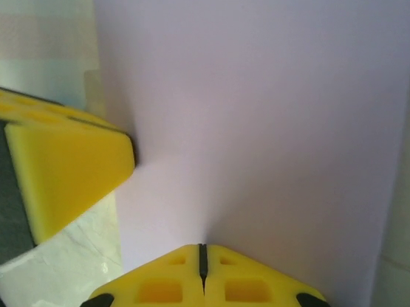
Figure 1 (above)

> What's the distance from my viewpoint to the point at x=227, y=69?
approx. 74 millimetres
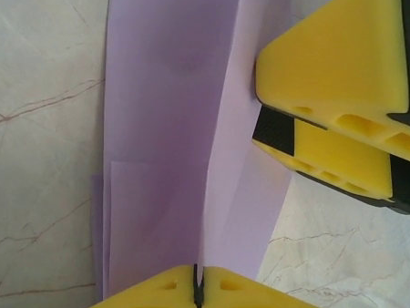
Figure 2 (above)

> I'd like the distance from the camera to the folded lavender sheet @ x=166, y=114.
approx. 115 millimetres
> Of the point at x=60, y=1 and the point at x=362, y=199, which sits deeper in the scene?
the point at x=362, y=199
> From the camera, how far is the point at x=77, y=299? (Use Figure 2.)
approx. 91 millimetres
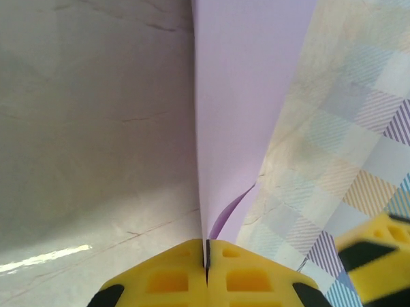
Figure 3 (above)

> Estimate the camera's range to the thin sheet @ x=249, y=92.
approx. 120 millimetres
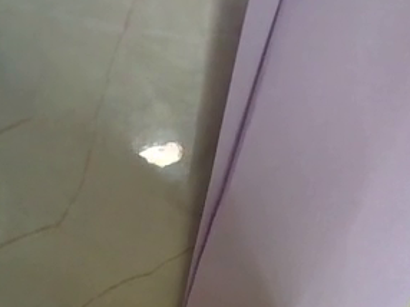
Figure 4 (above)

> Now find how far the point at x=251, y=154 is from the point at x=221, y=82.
approx. 11 millimetres
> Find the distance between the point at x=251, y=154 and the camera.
approx. 71 millimetres
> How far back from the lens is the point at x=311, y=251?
approx. 86 millimetres
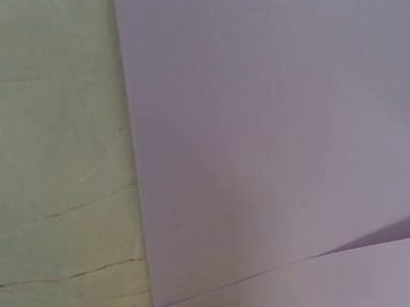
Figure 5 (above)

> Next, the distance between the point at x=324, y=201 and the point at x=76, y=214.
approx. 47 millimetres
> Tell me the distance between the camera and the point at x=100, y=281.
approx. 81 millimetres
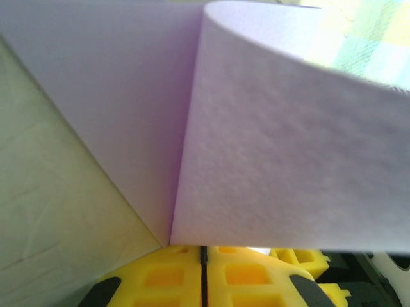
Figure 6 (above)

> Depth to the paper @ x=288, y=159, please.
approx. 54 millimetres
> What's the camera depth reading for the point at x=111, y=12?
approx. 36 millimetres
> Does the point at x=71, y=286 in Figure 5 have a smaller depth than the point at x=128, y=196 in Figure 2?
yes
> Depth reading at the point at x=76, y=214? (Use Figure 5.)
approx. 78 millimetres
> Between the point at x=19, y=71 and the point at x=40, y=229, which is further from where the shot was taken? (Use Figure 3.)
the point at x=40, y=229
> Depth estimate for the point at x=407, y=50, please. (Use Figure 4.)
approx. 80 millimetres
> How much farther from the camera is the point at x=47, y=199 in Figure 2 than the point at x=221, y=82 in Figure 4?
23 millimetres
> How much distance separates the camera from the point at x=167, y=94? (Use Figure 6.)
approx. 52 millimetres
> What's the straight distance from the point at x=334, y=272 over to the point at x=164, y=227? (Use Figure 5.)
approx. 38 millimetres
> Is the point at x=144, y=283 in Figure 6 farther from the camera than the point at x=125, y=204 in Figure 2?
no
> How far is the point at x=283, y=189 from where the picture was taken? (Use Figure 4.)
approx. 77 millimetres
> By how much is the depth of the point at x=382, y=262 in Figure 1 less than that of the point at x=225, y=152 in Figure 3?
68 millimetres
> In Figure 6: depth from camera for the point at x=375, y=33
approx. 169 millimetres
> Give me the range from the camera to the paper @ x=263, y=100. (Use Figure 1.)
approx. 70 millimetres
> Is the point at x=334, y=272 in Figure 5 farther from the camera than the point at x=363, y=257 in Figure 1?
yes
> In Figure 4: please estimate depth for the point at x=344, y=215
approx. 88 millimetres
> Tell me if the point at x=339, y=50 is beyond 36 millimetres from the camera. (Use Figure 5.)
yes
